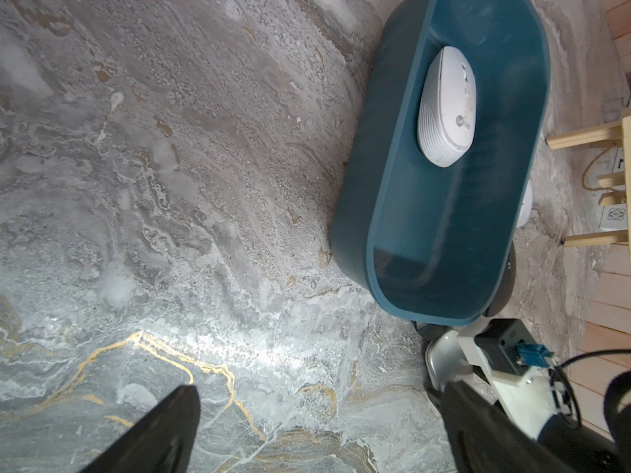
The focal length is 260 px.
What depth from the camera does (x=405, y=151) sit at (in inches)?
9.52

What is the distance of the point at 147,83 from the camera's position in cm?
15.0

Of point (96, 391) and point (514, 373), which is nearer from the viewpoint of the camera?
point (96, 391)

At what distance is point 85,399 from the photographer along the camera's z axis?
0.15m

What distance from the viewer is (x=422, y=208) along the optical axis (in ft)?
0.84

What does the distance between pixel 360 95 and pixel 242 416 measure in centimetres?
25.4

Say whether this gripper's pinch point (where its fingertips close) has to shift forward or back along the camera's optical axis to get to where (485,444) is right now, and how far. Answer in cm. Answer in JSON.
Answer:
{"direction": "back", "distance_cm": 2.5}

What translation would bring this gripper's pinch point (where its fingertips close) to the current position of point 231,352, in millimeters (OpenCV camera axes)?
(-63, 26, 97)

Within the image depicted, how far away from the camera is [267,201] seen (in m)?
0.19

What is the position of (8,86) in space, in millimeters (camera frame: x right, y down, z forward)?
(-142, -65, 127)

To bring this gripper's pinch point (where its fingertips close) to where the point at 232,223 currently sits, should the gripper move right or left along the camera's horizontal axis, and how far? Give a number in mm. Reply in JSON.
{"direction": "left", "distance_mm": 58}

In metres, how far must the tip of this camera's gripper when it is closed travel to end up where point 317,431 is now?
0.18

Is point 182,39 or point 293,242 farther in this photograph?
point 293,242

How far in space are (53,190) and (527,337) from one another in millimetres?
338

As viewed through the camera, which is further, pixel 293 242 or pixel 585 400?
pixel 585 400

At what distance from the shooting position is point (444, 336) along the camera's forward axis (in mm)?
273

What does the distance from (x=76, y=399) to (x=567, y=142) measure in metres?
0.56

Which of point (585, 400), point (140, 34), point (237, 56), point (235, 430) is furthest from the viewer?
point (585, 400)

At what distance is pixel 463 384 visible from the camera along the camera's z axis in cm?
8.5

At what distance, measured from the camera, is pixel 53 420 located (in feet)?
0.48

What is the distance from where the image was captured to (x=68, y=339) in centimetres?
14.7

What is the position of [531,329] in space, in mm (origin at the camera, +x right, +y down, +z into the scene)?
(359, 145, 430)

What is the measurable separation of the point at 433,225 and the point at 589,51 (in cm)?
41.6

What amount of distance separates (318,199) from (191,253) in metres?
0.10

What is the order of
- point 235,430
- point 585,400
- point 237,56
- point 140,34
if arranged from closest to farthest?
point 140,34, point 237,56, point 235,430, point 585,400

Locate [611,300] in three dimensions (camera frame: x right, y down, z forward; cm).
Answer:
(67.1, 13.5, 58.4)

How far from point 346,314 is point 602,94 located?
580 mm
